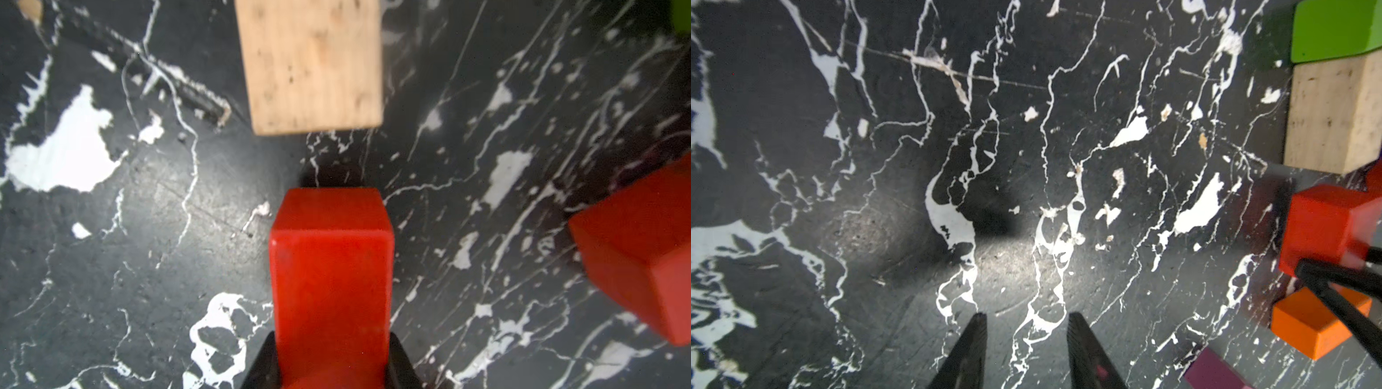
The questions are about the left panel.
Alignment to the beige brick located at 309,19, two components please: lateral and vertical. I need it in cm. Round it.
Left: 1 cm and up: 9 cm
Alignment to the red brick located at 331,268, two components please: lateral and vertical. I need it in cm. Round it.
Left: 0 cm and up: 4 cm
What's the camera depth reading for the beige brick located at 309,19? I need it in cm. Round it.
6 cm
